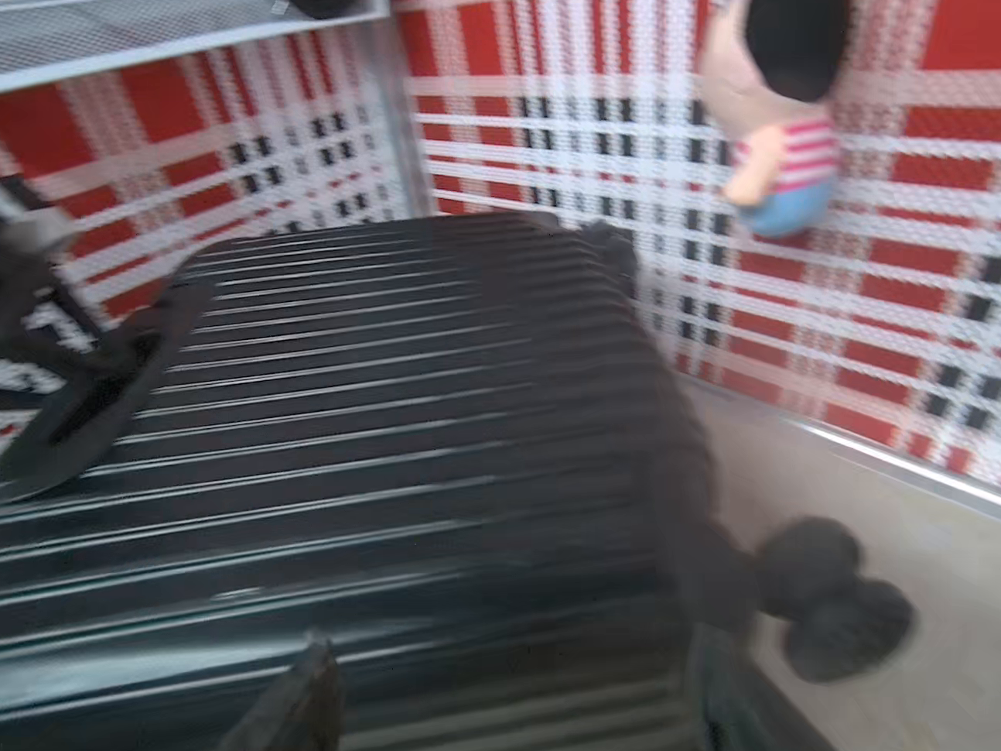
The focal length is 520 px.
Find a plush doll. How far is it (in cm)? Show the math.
Pixel: (777, 39)
Opposite edges: (700, 83), (828, 94)
Size in pixels = √((828 - 700)² + (94 - 83)²) = 128 px
Real size ≈ 8.6 cm
Depth = focal length × real size / size in pixels = 520 × 8.6 / 128 = 34.9 cm
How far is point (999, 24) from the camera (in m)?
0.333
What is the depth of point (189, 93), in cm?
57.9
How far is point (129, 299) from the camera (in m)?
0.597
